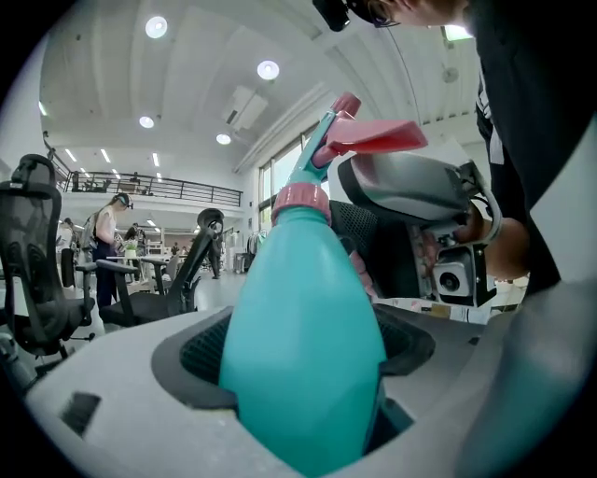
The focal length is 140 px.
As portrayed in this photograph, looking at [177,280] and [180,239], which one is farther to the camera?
[180,239]

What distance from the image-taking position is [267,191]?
512.6 centimetres

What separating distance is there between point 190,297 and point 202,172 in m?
5.73

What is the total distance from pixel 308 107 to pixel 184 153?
4.67 metres

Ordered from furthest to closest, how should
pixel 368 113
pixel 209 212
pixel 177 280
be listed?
pixel 368 113 > pixel 209 212 > pixel 177 280

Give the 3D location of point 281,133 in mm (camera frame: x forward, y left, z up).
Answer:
(3876, 568, 3332)

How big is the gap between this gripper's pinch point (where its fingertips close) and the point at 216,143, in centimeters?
678.9

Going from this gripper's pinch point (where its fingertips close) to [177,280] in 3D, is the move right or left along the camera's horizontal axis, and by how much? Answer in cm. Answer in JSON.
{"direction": "left", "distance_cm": 67.0}

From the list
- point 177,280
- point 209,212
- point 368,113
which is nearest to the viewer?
point 177,280

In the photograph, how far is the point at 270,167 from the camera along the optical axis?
16.101 ft

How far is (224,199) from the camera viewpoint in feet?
17.47

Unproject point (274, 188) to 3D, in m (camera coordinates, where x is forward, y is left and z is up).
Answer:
(4.791, 0.861, 1.754)

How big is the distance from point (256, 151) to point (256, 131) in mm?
803

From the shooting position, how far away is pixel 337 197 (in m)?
2.73

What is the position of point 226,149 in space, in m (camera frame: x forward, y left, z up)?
(4.970, 3.044, 3.680)

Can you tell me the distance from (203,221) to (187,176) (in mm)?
5419

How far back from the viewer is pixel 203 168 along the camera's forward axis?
4605 mm

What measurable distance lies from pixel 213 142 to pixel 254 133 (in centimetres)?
175.2

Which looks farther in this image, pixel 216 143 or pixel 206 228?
pixel 216 143

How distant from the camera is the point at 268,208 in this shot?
504.9 centimetres

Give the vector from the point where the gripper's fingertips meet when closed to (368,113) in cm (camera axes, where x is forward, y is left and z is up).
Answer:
(125.2, -89.1, 166.0)

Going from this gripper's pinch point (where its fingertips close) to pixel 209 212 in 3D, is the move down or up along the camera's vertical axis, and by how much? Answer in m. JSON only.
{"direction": "up", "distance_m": 0.216}

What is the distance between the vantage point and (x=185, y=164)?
13.442 feet

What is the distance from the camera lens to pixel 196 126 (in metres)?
3.55

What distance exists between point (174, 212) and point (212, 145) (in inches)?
118.86

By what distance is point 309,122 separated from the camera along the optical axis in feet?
11.33

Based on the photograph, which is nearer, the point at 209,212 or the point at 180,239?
the point at 209,212
